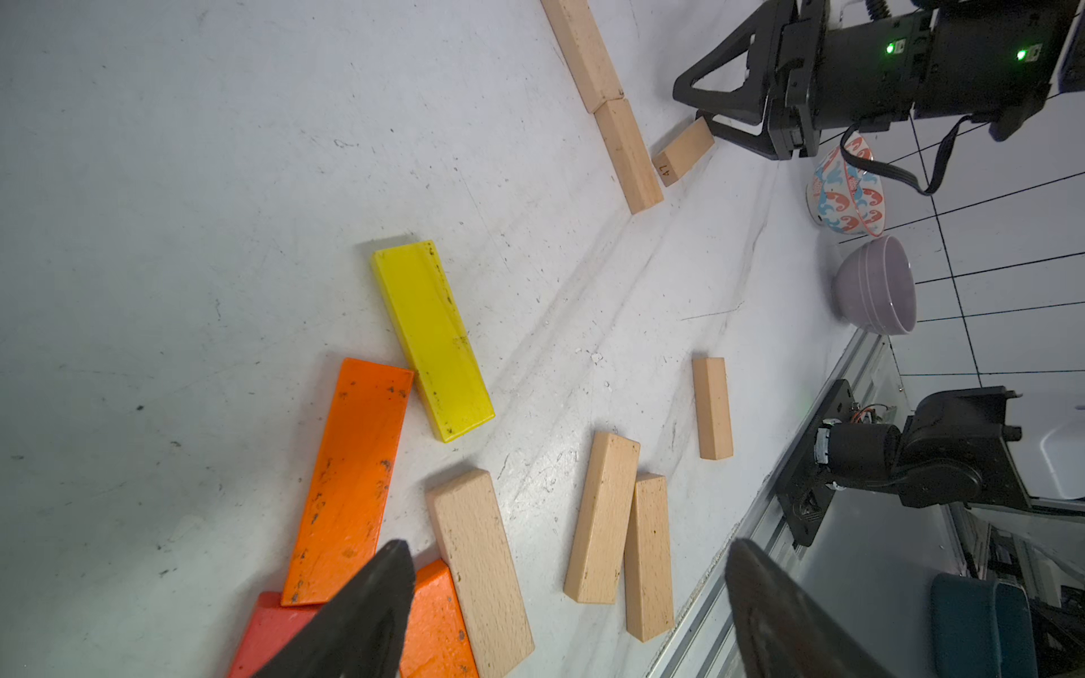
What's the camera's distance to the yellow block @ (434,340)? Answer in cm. About 18.1 cm
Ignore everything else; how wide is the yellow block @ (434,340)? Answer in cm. About 3.0 cm
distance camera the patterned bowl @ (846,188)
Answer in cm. About 42.8 cm
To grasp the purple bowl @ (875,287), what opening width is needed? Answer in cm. About 11.0 cm
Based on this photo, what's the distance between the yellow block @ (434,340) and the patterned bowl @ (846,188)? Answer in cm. About 47.9 cm
